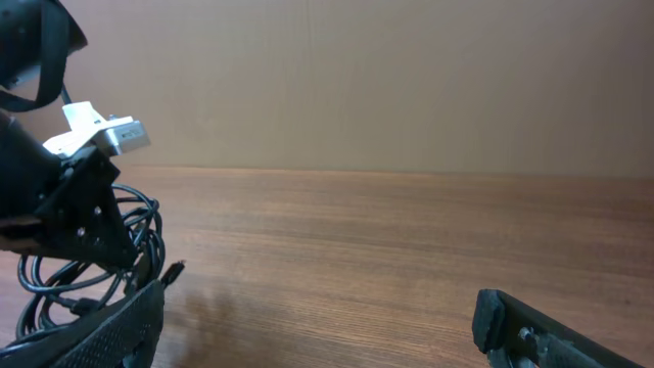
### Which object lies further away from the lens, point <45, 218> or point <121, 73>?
point <121, 73>

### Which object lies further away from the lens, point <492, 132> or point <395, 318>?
point <492, 132>

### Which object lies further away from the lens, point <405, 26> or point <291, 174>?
point <291, 174>

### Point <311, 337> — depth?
~12.1 in

